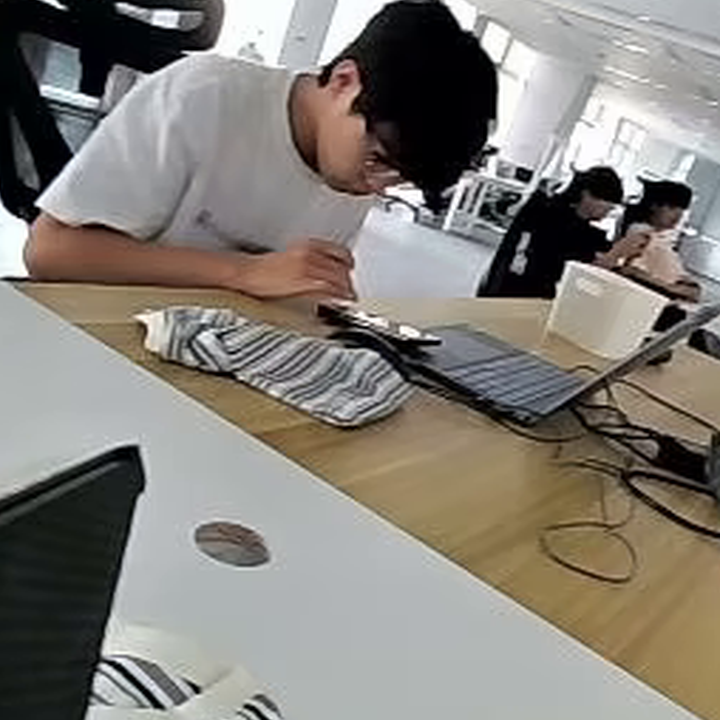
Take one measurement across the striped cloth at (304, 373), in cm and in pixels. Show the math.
Actual size ≈ 23.6 cm
Endpoints: (146, 329), (402, 401)
Size in the image = √((402 - 146)² + (401 - 329)²) = 266 px
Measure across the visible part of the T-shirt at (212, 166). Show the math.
Actual size ≈ 22.1 cm
Endpoints: (196, 247), (233, 61)
Size in the image = √((233 - 196)² + (247 - 61)²) = 190 px
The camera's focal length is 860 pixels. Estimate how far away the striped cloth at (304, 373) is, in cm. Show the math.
Distance = focal length · actual size / size in the image = 860 · 23.6 / 266 = 76.3 cm
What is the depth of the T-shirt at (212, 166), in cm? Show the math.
Distance = focal length · actual size / size in the image = 860 · 22.1 / 190 = 100.0 cm
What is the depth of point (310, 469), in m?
0.645
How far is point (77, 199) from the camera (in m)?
0.953
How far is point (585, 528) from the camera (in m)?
0.722
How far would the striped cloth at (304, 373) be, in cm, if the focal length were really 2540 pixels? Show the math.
Distance = focal length · actual size / size in the image = 2540 · 23.6 / 266 = 225.4 cm
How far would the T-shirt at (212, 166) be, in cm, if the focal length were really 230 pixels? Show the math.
Distance = focal length · actual size / size in the image = 230 · 22.1 / 190 = 26.8 cm
